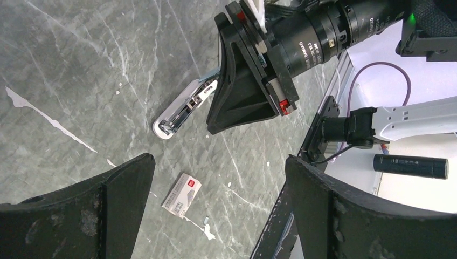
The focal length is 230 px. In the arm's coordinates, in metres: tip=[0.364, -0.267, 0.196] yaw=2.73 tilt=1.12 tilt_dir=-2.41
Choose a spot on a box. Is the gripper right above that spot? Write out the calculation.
Box: at (178, 200)
Where the gripper would land: (127, 152)
Gap right in the picture ≈ 0.065 m
Gap up in the picture ≈ -0.066 m
Picture right, in the arm's axes = (cos(yaw), sin(yaw)) = (cos(2.73), sin(2.73)) = (-0.916, 0.400)
Picture up, in the arm's axes = (-sin(yaw), cos(yaw)) = (-0.400, -0.916)
Move = gap right * picture right + gap up * picture up = 0.065 * (-0.916, 0.400) + (-0.066) * (-0.400, -0.916) = (-0.033, 0.086) m
Target = tip + move = (0.364, -0.267) + (-0.033, 0.086) = (0.331, -0.181) m
Distance to move = sqrt((-0.033)^2 + 0.086^2) = 0.092 m
Lined up (within 0.02 m)? 0.092 >= 0.02, so no
